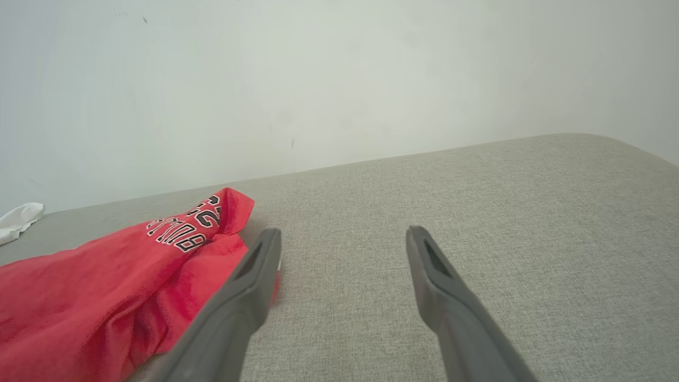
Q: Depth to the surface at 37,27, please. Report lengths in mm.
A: Approximately 537 millimetres.
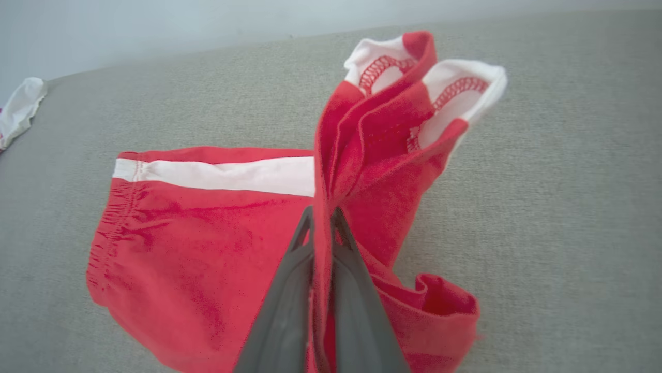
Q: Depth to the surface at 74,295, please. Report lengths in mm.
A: Approximately 193 millimetres.
